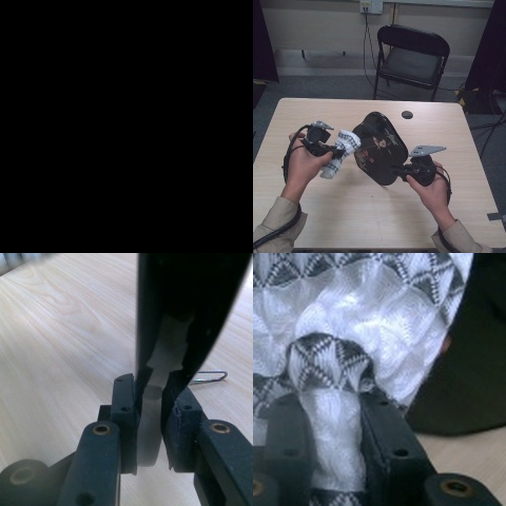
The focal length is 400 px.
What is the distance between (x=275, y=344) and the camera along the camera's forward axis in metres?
0.103

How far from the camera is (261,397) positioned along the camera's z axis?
0.106 meters

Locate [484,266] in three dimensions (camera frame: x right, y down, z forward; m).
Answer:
(0.041, -0.045, 0.173)

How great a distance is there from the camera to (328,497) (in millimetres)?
87

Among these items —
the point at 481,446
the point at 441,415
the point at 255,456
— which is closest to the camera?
the point at 255,456

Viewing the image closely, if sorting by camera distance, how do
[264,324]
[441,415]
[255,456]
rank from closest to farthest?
[255,456]
[264,324]
[441,415]

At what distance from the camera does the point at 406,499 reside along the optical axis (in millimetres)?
79

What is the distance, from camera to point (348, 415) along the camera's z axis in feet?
0.304

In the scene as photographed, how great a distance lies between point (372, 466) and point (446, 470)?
19.1 centimetres

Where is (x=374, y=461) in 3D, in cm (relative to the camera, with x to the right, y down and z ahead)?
(-0.1, 1.7, 8.4)

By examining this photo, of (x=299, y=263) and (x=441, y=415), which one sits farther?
(x=441, y=415)

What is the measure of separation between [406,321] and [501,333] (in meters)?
0.109

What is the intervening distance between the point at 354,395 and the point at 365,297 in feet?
0.082

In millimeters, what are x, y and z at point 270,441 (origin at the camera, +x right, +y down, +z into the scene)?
(-22, 13, 79)

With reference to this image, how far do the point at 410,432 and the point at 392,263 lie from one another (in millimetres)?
42

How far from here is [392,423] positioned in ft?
0.293

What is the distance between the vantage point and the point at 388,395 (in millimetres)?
103

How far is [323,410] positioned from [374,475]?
0.063 feet

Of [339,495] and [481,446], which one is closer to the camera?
[339,495]

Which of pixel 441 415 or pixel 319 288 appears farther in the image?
pixel 441 415

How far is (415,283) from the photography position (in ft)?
0.338

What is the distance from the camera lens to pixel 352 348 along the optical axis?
3.74 inches

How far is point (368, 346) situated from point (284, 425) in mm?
28
